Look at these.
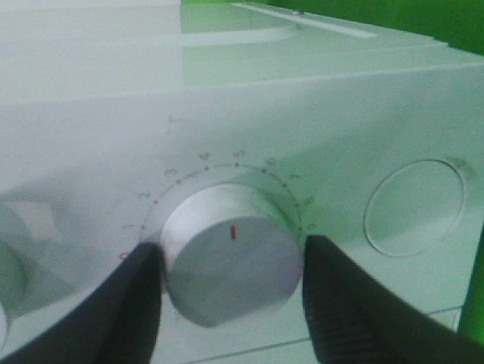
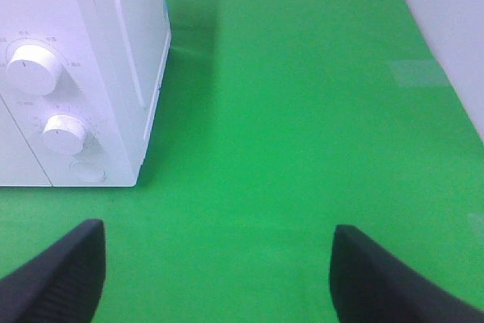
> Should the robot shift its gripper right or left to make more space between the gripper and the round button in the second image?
Right.
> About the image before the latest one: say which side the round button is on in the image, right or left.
Right.
